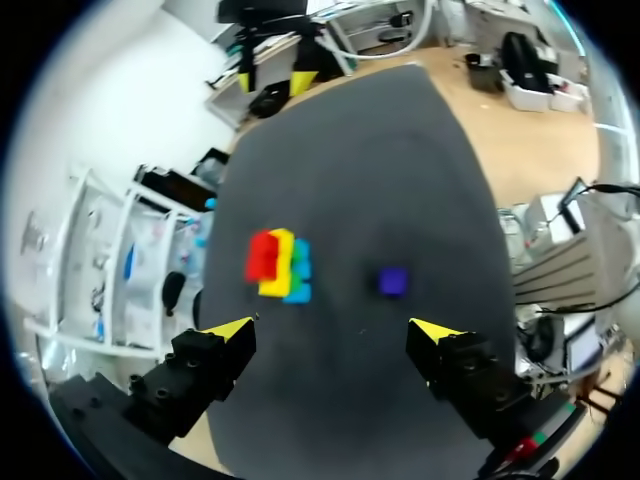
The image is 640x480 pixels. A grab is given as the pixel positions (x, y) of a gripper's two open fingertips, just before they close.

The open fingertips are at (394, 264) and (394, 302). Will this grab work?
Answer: Yes

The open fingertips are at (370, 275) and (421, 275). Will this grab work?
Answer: Yes

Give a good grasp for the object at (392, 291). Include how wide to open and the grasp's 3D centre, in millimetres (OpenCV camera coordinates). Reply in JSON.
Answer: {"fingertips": [[377, 283], [413, 282]], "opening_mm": 52, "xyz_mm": [91, 54, 278]}

